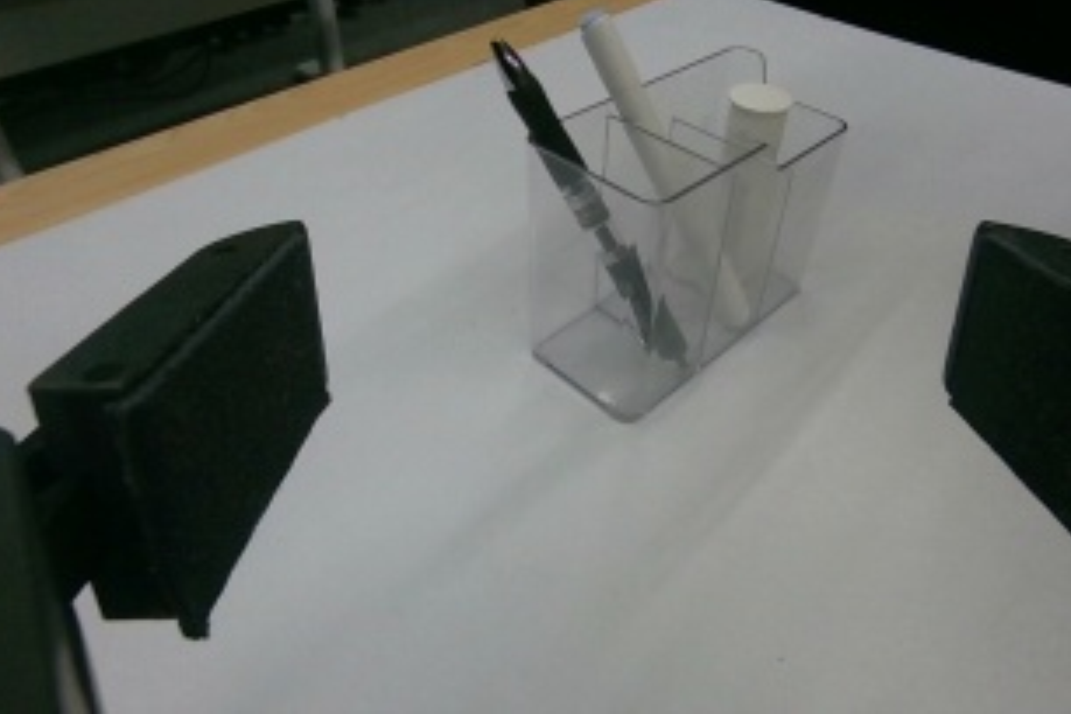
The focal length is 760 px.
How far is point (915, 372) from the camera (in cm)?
32.3
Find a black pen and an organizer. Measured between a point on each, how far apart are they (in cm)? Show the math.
Black pen: pixel (659, 334), depth ≈ 27.3 cm
Organizer: pixel (712, 190), depth ≈ 25.0 cm
Difference in the image plane ≈ 5.1 cm
Depth difference = 27.3 - 25.0 = 2.3 cm
Distance = √(difference in the image plane² + depth difference²) = √(5.1² + 2.3²) = 5.6 cm
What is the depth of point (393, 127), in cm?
47.5
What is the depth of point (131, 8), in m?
1.548
